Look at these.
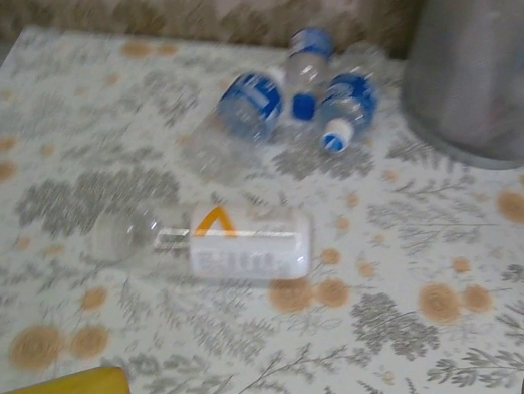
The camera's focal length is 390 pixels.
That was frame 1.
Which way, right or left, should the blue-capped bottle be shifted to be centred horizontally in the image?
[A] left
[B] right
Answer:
A
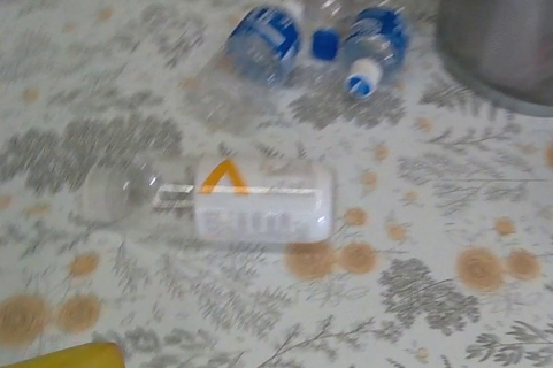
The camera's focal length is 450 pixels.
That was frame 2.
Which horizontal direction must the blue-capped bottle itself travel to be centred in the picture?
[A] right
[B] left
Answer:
B
